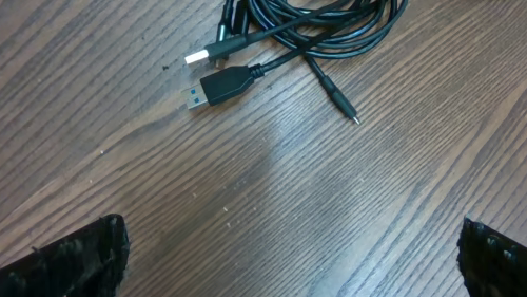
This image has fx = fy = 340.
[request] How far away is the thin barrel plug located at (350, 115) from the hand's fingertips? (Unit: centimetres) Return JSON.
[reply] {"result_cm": 15.2}
